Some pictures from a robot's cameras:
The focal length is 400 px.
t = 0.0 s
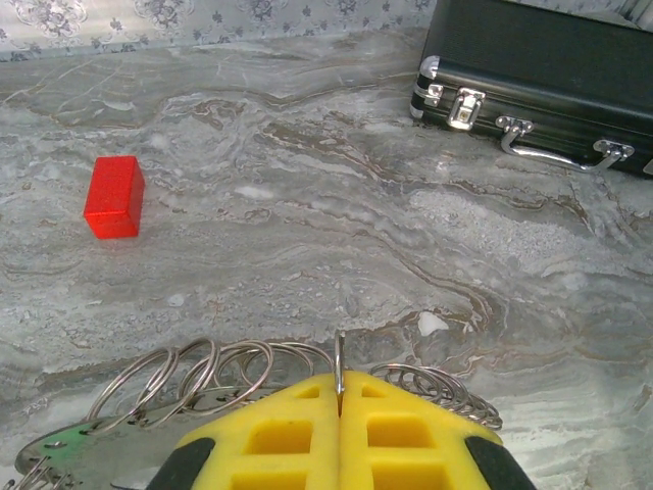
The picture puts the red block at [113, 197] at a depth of 28.8 cm.
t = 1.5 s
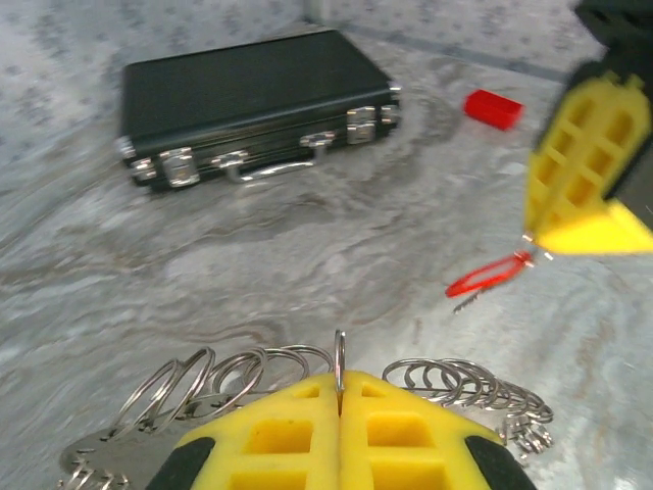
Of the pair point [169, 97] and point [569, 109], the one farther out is point [169, 97].
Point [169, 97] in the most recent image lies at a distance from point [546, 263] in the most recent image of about 41.0 cm.
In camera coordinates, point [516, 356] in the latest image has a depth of 28.9 cm.
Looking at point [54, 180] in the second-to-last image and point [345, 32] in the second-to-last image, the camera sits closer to point [54, 180] in the second-to-last image.
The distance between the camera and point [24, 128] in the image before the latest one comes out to 36.5 cm.
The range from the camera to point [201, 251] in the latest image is 37.0 cm.
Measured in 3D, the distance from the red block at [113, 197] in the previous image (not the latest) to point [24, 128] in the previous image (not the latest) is 16.5 cm.
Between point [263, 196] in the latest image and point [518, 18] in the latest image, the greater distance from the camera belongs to point [518, 18] in the latest image.
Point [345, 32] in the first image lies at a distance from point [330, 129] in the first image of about 20.8 cm.
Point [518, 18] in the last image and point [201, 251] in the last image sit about 59.6 cm from each other.
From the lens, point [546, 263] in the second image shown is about 34.5 cm away.
